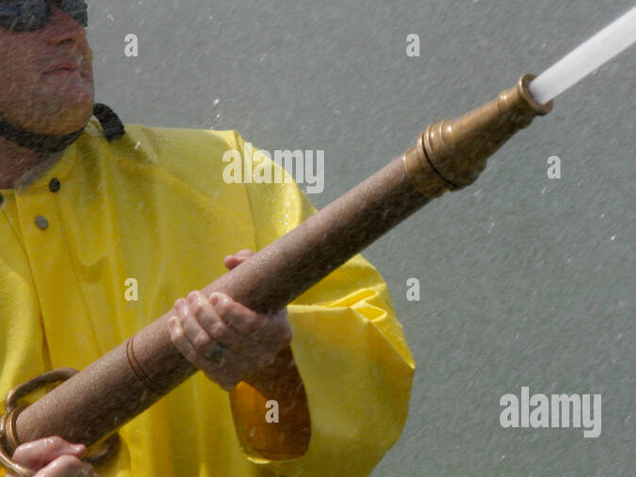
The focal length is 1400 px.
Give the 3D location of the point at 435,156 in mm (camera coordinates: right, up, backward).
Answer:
(215, 151, -2578)

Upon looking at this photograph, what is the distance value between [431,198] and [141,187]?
95 centimetres

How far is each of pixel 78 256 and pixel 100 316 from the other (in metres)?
0.15

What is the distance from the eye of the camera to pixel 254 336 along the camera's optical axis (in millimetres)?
2828

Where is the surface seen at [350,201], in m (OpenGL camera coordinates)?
(0.06, 0.07, -2.73)

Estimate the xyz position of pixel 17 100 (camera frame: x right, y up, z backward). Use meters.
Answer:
(-0.70, 0.32, -3.25)

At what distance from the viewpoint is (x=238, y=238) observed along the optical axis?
3.32 meters

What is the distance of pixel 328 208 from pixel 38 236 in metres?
0.83

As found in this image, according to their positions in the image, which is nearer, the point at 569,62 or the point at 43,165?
the point at 569,62

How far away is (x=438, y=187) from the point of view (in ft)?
8.61

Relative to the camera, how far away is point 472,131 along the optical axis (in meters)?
2.51

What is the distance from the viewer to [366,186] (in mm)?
2714

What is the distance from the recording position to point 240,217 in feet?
11.0

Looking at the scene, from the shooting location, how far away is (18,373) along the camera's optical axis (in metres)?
3.14

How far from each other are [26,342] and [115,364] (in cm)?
32

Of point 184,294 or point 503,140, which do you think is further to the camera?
point 184,294

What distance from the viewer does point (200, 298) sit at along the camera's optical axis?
9.40 feet

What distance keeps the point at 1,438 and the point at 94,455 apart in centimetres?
22

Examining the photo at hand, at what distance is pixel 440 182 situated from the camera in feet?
8.58

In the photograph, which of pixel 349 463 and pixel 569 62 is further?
pixel 349 463

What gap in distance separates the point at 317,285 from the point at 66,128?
27.4 inches
